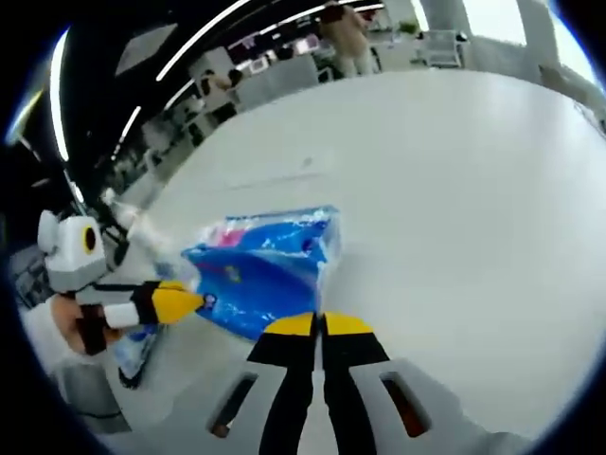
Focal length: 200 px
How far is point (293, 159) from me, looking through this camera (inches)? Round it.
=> 13
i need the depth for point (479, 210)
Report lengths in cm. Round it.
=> 15
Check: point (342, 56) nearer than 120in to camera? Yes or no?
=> yes
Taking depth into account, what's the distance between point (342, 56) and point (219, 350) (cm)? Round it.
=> 272
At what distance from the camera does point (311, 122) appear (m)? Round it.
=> 0.41
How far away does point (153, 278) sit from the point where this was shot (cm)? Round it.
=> 28
